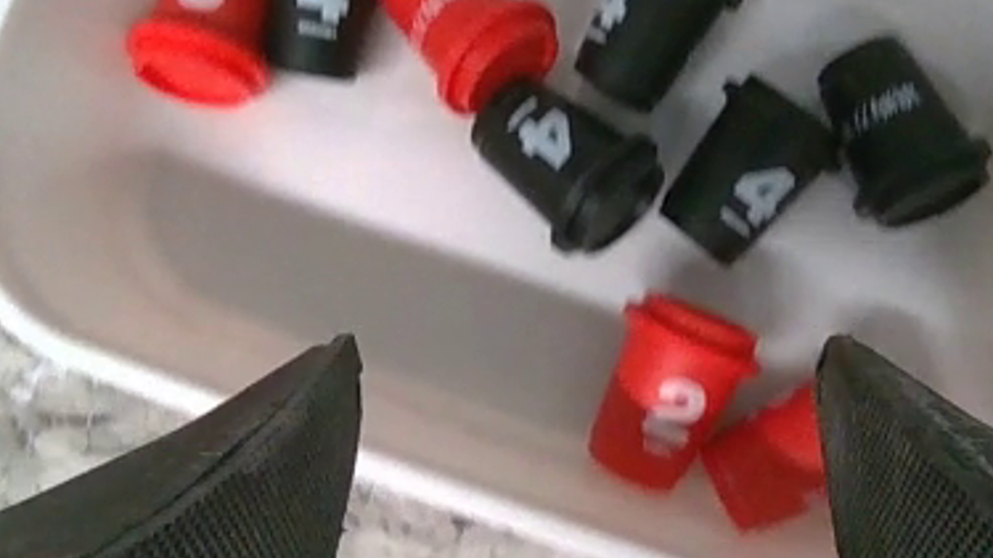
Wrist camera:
Q: I want to know how far the white basket is from the camera. Tell me briefly.
A: The white basket is at a depth of 0.282m.
Q: Okay, and how long is the black coffee capsule at 912,159? Tell me briefly.
A: The longest visible dimension of the black coffee capsule at 912,159 is 0.046m.
Q: Judging by the image, how wide do you think the black coffee capsule at 912,159 is? Tell me briefly.
A: To grasp the black coffee capsule at 912,159, the gripper must open about 0.027m.
